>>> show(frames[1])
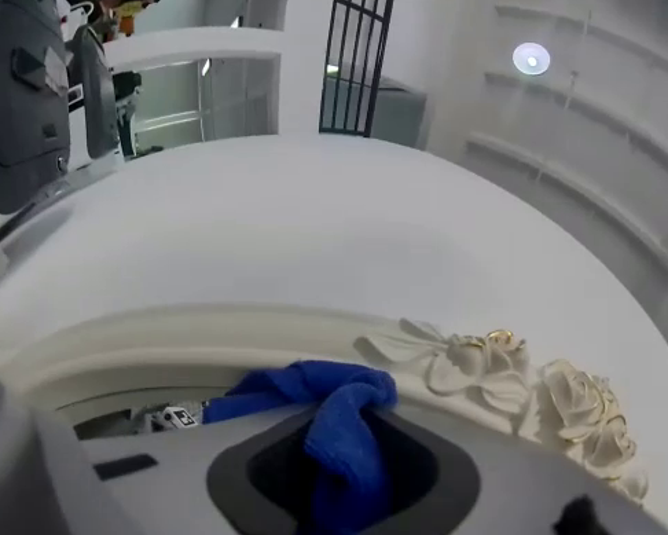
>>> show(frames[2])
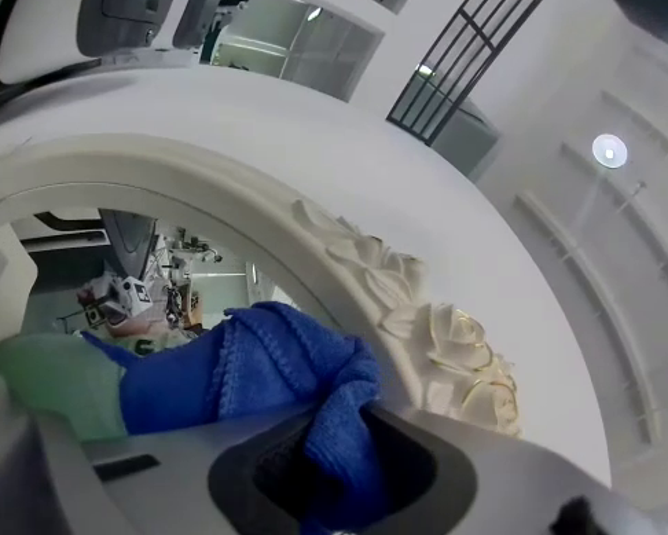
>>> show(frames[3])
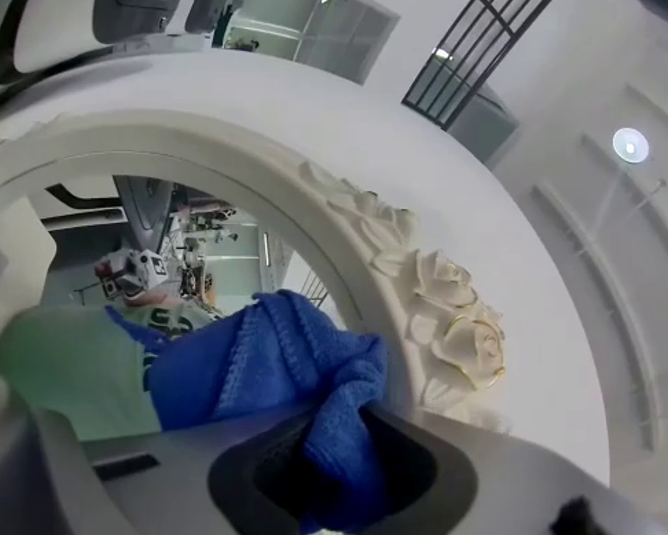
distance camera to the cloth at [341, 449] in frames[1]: 6.3 cm
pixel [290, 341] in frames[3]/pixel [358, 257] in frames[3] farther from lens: pixel [358, 257] in frames[3]
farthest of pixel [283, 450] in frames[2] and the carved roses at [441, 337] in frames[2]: the carved roses at [441, 337] in frames[2]
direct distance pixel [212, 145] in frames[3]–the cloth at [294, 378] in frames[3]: 21.0 cm
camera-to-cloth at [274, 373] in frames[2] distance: 9.6 cm
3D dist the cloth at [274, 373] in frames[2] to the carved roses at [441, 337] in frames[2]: 10.1 cm
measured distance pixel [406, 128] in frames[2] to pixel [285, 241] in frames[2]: 302.3 cm
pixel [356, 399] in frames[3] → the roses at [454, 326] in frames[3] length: 7.6 cm
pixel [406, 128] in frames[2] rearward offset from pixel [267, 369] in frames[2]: 229.9 cm
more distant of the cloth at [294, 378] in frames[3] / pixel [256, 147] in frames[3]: pixel [256, 147] in frames[3]
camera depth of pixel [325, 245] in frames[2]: 14.4 cm
